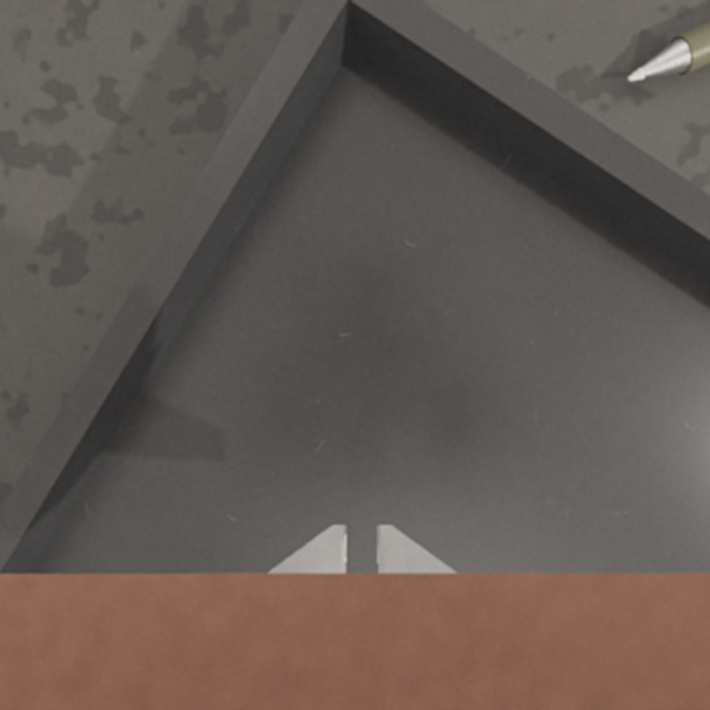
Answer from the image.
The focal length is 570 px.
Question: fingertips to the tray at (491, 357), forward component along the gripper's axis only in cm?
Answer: 3.5 centimeters

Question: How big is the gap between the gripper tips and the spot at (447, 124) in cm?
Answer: 10.6 centimeters

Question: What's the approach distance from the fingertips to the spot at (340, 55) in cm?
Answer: 3.3 centimeters

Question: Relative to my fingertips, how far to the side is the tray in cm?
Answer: 3.5 centimeters right

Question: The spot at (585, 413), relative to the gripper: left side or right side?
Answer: right

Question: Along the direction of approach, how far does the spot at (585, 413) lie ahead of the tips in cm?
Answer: 3.4 centimeters

